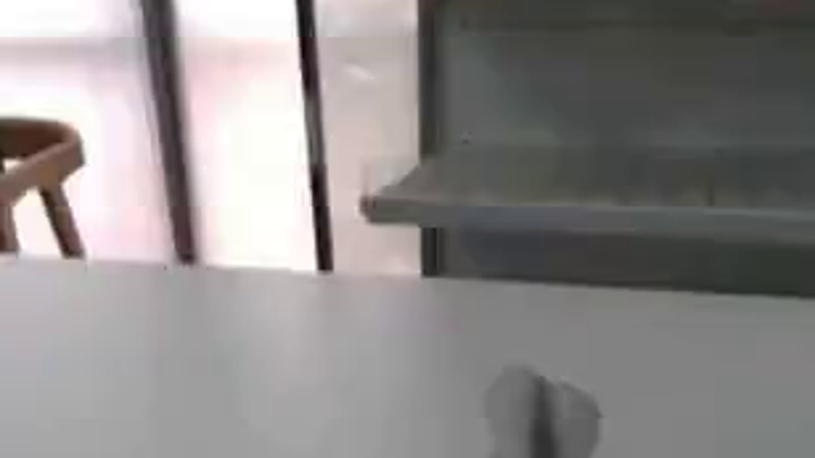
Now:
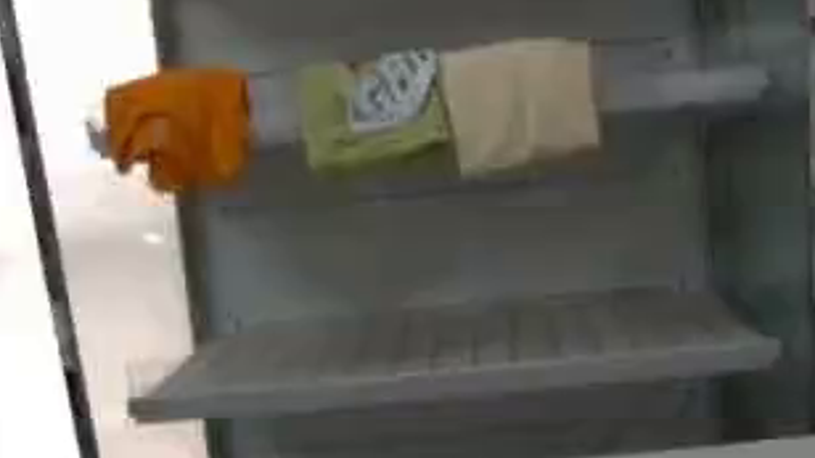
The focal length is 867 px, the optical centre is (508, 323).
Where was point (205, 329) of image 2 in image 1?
[435, 142]
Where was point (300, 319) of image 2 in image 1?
[527, 143]
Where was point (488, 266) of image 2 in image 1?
[731, 110]
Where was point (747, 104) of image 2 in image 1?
out of view
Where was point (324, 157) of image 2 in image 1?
out of view
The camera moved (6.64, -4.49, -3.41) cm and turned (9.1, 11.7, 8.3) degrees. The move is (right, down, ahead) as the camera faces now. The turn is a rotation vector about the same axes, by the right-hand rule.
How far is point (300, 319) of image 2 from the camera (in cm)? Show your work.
In image 1: (527, 143)
Lens distortion: small
Corrected for the turn = (527, 143) rotated by (-9.1, -11.7, -8.3) degrees = (333, 293)
Parallax in x = 333 - 300 = 33 px
Pixels from centre = 333 - 508 = -175 px
Depth = (focal length * move right - pixels from centre * move ahead) / parallax = (867 * 6.64 - (-175) * (-3.41)) / 33 = (5756.88 - 596.75) / 33 = 5160.13 / 33 = 156.4 cm
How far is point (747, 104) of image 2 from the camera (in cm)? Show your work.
In image 1: out of view, so can't triangulate
Depth by eye: about 118.4 cm
